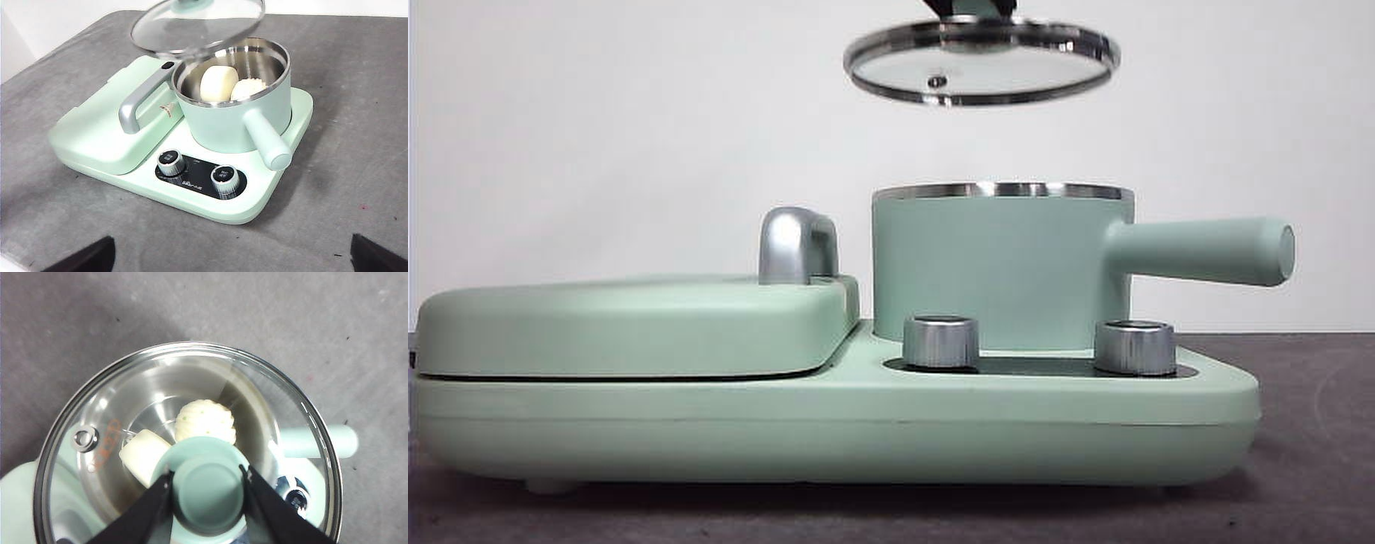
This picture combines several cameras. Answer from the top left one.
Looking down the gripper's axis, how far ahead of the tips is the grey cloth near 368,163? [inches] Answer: 12.5 inches
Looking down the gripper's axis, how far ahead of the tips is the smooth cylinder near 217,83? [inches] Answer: 13.7 inches
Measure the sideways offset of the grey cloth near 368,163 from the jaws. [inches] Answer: right: 7.5 inches
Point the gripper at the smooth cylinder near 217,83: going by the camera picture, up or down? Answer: up
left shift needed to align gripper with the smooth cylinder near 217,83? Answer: yep
